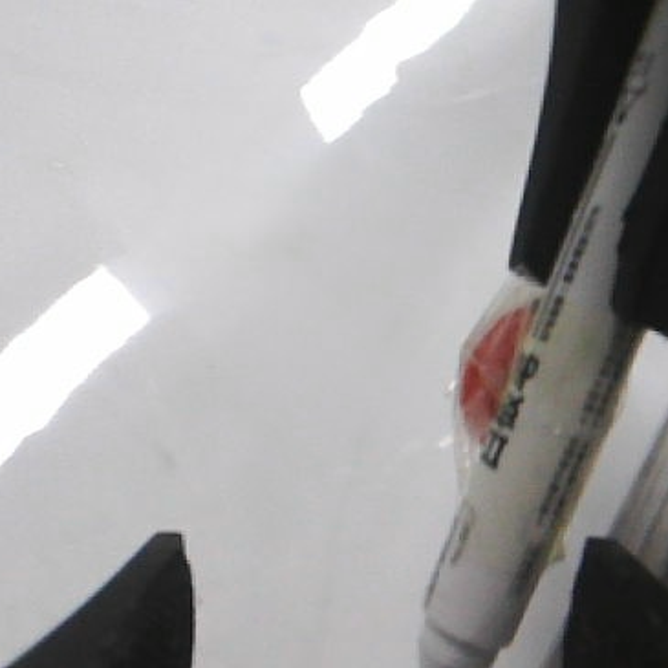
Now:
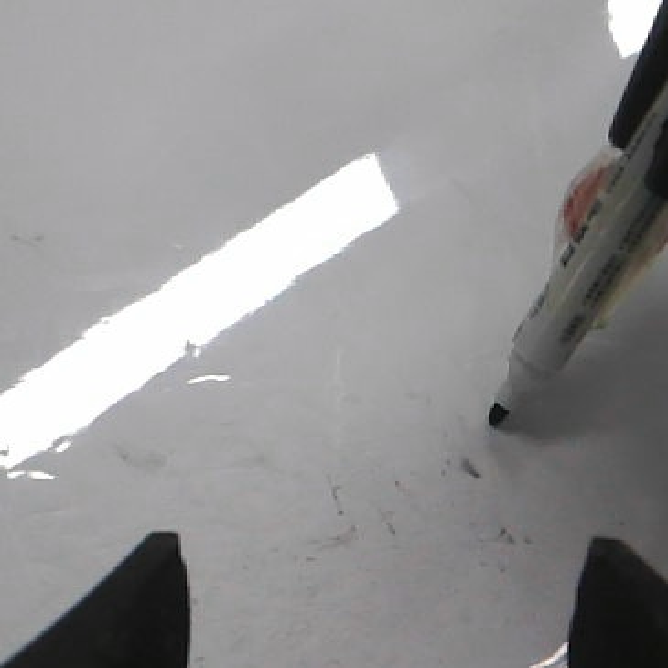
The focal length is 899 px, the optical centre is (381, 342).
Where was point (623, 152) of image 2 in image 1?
moved
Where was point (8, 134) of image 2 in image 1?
out of view
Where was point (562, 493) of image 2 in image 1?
out of view
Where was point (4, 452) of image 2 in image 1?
out of view
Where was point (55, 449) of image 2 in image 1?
out of view
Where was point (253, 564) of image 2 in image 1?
out of view
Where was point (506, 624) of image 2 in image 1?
out of view
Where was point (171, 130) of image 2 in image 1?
out of view
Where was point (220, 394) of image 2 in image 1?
out of view
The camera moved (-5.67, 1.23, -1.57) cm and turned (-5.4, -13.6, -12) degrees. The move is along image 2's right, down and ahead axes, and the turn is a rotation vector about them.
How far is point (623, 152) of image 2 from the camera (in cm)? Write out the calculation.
In image 1: it moved, so can't triangulate
Depth by eye ~ 20.6 cm
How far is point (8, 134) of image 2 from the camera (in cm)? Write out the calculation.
In image 1: out of view, so can't triangulate
Depth by eye ~ 26.3 cm
